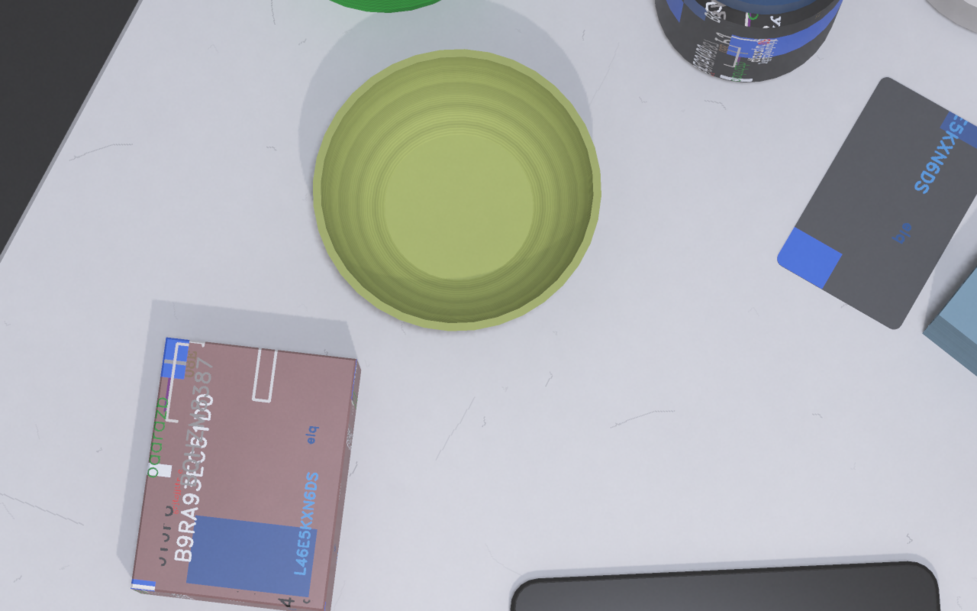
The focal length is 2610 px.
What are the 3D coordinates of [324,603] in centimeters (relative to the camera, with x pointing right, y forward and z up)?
(-6.0, 95.0, -10.9)

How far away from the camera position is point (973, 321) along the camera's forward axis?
0.952m

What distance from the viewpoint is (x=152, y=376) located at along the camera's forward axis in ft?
3.262

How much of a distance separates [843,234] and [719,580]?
14.2cm

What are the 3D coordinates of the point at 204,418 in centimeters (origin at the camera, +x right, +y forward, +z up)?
(-10.5, 96.2, -4.2)

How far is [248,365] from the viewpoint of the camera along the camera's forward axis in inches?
38.02

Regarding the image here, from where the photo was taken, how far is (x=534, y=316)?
3.269 ft

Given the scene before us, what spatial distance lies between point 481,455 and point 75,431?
15.4cm

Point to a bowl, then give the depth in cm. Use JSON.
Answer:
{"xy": [456, 189], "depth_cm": 100.1}

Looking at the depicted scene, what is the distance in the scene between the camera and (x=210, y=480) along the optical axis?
95.8 cm

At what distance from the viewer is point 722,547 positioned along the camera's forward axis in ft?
3.214

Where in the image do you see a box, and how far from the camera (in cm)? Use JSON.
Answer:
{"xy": [246, 476], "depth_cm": 95.8}

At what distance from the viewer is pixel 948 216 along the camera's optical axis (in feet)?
3.282

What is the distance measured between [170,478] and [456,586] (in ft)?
0.376

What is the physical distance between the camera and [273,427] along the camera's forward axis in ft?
3.154

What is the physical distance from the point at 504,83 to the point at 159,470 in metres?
0.195

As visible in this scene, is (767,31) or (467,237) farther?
(467,237)
